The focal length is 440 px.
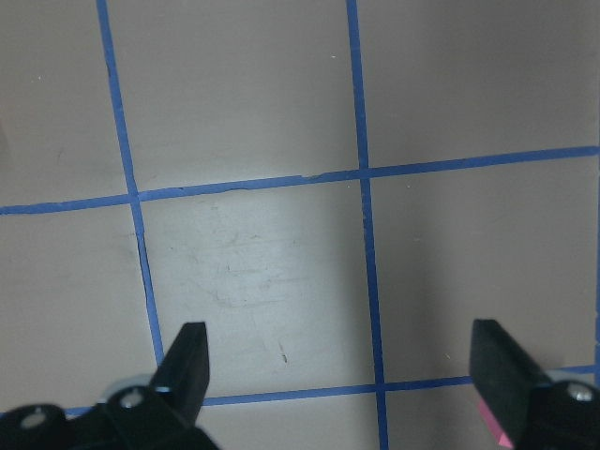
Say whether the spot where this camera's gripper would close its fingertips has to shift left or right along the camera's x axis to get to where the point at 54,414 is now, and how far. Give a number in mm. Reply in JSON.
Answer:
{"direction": "left", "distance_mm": 66}

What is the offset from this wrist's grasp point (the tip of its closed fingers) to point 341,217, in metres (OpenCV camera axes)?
(0.024, -0.044, 0.293)

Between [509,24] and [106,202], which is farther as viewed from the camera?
[106,202]

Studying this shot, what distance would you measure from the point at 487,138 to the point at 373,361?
0.861 feet

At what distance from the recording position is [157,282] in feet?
1.54

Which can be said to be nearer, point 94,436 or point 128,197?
point 94,436

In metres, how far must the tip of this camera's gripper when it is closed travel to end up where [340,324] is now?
0.32

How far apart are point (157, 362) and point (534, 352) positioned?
1.357ft

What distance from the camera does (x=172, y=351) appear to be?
0.12 meters

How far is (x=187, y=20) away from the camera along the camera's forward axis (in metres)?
0.42

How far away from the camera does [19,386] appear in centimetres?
49.3

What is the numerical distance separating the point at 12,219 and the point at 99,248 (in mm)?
95

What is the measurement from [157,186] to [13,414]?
0.38m

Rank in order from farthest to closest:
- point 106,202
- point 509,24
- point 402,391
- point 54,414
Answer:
point 402,391 → point 106,202 → point 509,24 → point 54,414

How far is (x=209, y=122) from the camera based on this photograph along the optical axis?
43.7 cm

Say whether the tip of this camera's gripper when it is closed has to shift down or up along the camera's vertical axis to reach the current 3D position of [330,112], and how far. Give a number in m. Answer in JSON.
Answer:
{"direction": "up", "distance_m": 0.148}

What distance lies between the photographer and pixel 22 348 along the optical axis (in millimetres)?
484

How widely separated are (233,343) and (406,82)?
32.6cm

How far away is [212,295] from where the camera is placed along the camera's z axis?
18.51 inches

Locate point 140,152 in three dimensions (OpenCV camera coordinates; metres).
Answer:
(-0.170, -0.072, 0.444)

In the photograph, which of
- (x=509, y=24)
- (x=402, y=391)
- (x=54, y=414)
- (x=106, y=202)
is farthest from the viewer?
(x=402, y=391)

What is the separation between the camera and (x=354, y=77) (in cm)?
42.6

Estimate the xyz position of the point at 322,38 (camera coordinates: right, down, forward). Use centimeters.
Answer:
(1.4, -17.7, 42.0)

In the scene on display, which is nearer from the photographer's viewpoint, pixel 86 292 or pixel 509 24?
pixel 509 24

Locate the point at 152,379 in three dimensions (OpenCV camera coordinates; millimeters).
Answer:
(-39, 39, 111)

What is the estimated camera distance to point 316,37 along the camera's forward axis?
420mm
